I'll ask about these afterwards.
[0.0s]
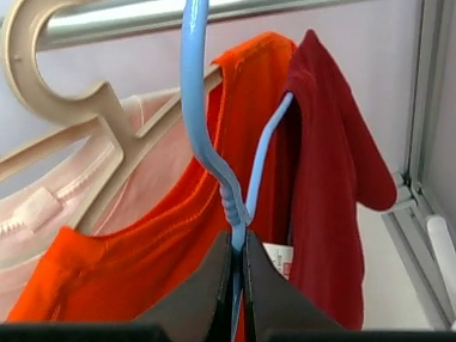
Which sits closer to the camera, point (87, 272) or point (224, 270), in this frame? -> point (224, 270)
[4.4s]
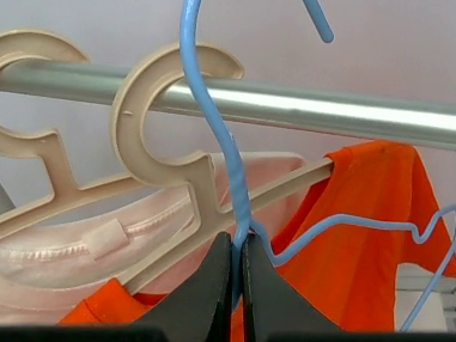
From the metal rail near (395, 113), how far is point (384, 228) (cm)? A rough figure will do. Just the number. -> 21
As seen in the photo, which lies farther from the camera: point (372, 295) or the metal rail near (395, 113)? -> point (372, 295)
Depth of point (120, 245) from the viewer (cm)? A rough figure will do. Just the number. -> 37
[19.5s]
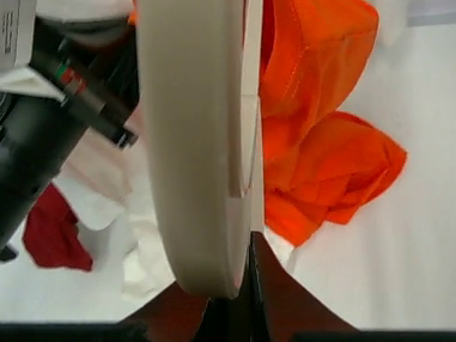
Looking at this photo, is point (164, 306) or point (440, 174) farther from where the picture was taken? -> point (440, 174)
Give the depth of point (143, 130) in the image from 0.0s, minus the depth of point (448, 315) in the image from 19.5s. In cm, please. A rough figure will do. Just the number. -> -25
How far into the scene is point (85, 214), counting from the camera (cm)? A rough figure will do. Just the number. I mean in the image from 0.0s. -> 30
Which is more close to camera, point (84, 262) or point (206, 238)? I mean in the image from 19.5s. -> point (206, 238)
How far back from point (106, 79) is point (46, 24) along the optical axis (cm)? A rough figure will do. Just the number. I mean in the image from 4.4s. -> 26
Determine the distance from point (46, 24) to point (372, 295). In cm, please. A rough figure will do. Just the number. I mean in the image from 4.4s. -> 43
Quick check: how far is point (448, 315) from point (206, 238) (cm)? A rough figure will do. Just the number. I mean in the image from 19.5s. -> 59
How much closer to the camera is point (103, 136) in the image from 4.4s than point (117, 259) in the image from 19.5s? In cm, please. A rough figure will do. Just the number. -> 11
